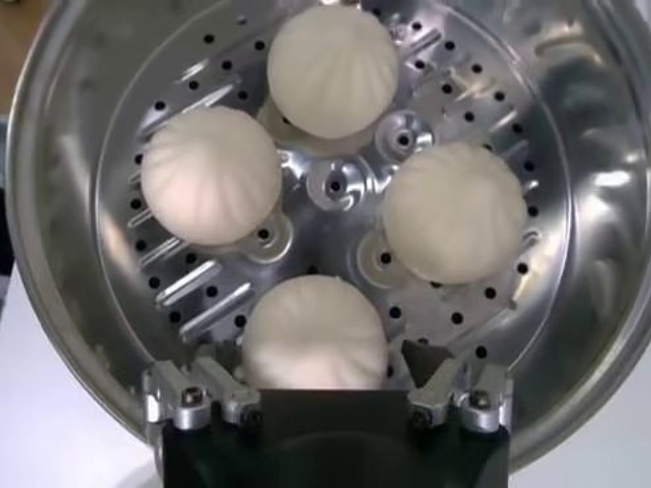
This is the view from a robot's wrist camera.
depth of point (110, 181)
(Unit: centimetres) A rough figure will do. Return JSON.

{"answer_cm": 25}

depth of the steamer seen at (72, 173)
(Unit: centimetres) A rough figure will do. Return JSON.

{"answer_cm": 22}

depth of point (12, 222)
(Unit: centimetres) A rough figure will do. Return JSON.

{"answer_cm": 18}

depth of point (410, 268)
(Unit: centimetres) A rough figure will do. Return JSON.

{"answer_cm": 25}

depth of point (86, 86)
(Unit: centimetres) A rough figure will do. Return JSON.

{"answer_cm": 22}

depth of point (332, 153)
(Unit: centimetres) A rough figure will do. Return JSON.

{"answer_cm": 26}

